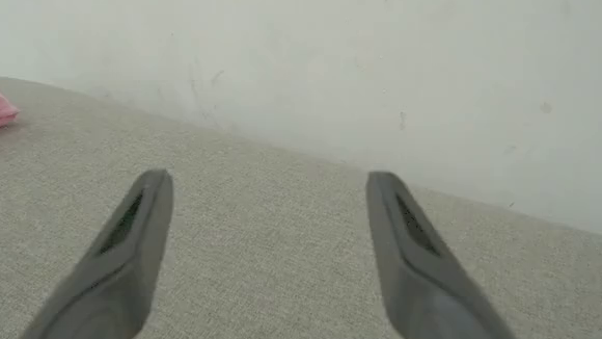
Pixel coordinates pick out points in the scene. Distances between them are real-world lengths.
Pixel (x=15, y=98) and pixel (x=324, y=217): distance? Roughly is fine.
about 37 cm
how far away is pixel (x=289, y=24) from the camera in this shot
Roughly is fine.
about 53 cm
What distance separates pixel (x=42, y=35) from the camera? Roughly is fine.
about 71 cm
